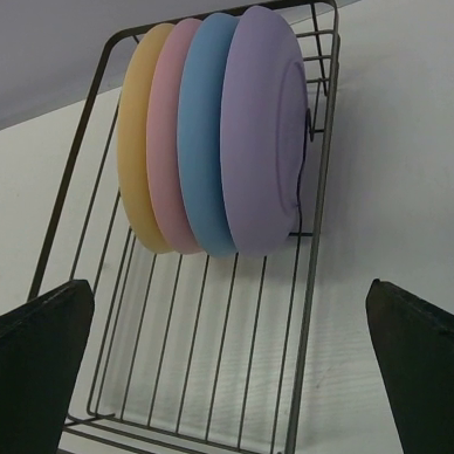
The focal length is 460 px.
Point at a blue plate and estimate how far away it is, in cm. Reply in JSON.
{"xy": [200, 95], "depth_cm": 29.3}
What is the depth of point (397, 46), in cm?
47.7
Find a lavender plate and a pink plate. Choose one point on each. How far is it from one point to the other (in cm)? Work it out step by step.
Lavender plate: at (266, 103), depth ≈ 29.7 cm
Pink plate: at (164, 183), depth ≈ 31.7 cm
Gap across the image ≈ 8.4 cm
Depth gap = 31.7 - 29.7 = 2.0 cm
Total distance = √(gap across the image² + depth gap²) = √(8.4² + 2.0²) = 8.6 cm
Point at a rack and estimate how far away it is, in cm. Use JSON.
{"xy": [185, 407], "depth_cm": 42.8}
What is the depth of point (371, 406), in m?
0.368
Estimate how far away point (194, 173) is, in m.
0.302
